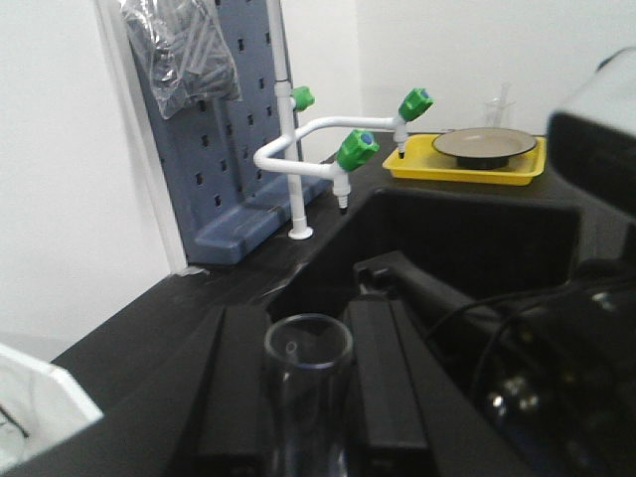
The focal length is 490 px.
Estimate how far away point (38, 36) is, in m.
0.600
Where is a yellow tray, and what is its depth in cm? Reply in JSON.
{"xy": [422, 163], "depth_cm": 114.1}
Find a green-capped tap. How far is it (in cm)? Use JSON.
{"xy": [356, 149], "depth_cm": 63.1}
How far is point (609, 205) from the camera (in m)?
0.154
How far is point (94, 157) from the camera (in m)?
0.691
